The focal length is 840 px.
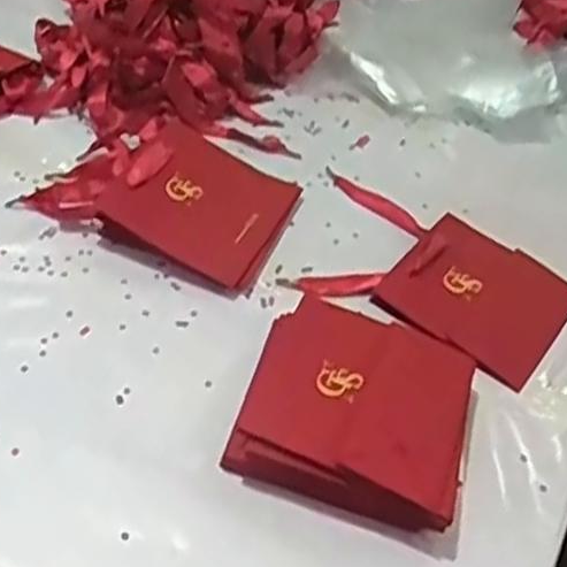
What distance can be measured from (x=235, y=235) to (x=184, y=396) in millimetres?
161

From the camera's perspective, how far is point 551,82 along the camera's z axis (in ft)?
3.016

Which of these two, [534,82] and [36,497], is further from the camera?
[534,82]

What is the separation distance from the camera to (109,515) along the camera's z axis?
1.839ft

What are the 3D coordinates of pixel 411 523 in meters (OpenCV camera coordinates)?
(0.083, 0.156, 0.564)

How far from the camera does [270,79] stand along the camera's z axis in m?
0.914

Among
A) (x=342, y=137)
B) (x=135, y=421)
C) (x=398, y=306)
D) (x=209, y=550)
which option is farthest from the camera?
(x=342, y=137)

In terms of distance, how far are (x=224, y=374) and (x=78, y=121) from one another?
1.139ft

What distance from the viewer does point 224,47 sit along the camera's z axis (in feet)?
2.831

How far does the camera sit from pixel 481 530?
582mm

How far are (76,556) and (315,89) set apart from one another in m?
0.593

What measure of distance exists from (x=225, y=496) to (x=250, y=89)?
1.539ft

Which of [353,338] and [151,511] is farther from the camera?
[353,338]

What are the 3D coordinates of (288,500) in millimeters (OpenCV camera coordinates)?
(3, 146, 578)

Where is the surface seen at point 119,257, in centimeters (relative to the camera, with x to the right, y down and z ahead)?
(-14.3, -2.3, 72.3)

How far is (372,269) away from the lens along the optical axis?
72.7cm

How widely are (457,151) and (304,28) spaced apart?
0.212m

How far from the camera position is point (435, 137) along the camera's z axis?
0.907 metres

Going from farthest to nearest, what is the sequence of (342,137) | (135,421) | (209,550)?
(342,137)
(135,421)
(209,550)

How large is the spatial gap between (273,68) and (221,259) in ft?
1.027

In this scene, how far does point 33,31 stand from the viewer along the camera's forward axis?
941mm

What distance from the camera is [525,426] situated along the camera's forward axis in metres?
0.655

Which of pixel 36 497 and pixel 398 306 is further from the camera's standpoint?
pixel 398 306
